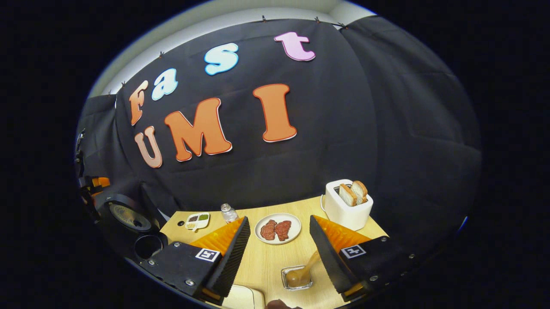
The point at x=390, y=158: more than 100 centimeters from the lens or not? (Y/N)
N.
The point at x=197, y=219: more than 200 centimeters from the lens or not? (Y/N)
N.
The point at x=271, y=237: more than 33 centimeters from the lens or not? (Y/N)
Y.
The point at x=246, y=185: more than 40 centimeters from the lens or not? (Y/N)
Y.
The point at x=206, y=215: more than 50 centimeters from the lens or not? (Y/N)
Y.
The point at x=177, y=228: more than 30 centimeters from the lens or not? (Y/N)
Y.
